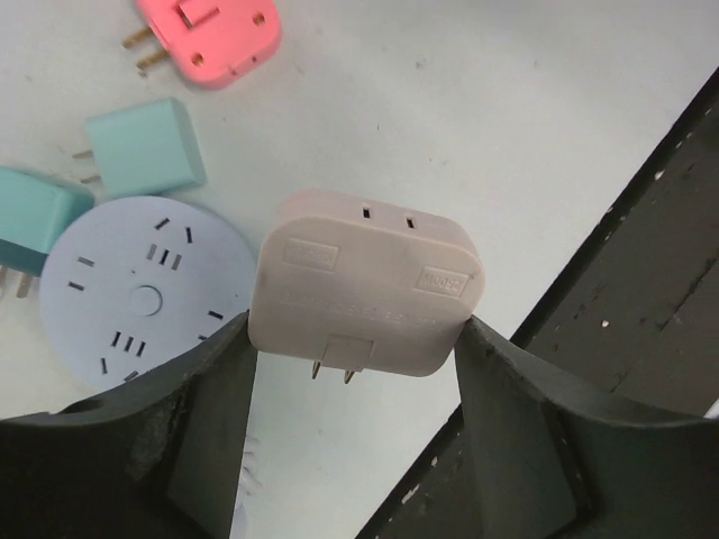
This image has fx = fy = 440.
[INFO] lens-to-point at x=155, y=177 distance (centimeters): 21
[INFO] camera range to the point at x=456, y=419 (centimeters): 26
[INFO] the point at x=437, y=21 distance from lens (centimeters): 23
